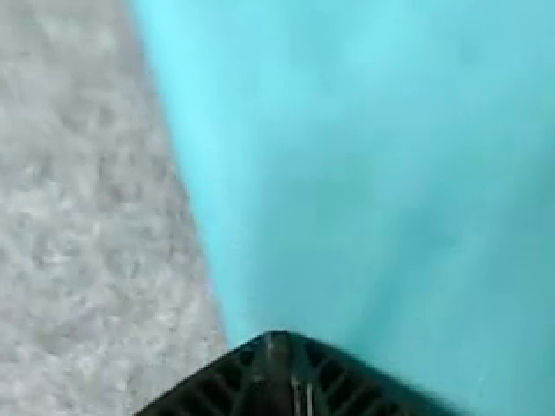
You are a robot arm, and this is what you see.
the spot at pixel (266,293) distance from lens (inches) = 5
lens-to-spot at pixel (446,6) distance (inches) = 5
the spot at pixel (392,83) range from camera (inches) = 5
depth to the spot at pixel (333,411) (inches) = 4
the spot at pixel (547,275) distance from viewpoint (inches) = 5
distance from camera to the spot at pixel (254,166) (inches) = 5
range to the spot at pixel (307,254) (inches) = 5
